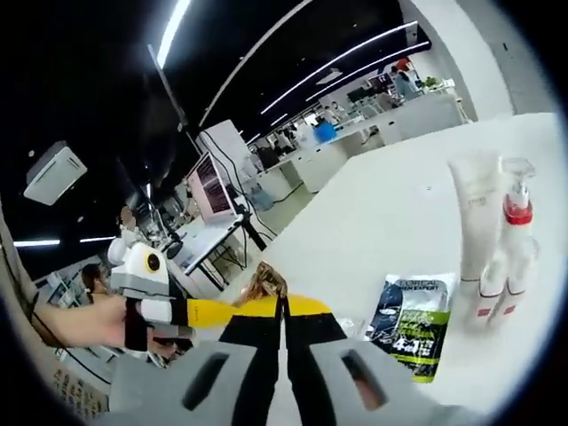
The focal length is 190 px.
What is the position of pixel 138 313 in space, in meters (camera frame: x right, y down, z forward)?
(-0.147, 0.103, 0.125)

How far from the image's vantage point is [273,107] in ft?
16.291

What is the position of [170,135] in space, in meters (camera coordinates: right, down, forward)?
(-0.311, -0.214, 0.421)

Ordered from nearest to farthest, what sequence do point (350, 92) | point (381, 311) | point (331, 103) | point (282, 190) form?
point (381, 311) < point (282, 190) < point (350, 92) < point (331, 103)

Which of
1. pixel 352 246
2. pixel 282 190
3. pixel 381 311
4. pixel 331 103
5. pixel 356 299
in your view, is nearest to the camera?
pixel 381 311

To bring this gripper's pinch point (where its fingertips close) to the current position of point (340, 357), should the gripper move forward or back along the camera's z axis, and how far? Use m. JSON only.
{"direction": "back", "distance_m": 0.079}

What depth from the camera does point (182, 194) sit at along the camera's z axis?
416.9cm

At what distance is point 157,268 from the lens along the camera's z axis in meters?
0.193

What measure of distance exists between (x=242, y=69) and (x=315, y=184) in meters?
2.561

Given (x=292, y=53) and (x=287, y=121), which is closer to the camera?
(x=292, y=53)

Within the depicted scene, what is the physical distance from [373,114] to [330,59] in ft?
6.791

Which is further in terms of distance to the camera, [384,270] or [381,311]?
[384,270]

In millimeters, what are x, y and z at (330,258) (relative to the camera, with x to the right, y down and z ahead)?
(106, 102, 393)

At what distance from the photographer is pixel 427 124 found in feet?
2.569

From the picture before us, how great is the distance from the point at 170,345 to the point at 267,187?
12.290 feet

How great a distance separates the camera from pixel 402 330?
0.164 m

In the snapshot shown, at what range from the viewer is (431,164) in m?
0.451

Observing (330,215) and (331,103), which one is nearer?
(330,215)

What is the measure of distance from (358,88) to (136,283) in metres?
5.572

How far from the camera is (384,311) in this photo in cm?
20.8

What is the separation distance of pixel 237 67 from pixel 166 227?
2.784 m

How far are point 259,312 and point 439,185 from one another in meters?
0.510

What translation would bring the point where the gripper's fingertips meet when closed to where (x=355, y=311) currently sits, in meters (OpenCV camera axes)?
(0.101, 0.097, 0.115)

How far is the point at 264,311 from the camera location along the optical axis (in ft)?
0.282

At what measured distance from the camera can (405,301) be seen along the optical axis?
19.9cm

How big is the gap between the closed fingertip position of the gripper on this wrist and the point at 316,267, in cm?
28.2

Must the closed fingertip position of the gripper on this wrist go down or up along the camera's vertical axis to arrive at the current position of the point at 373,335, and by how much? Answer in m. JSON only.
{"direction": "down", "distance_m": 0.109}
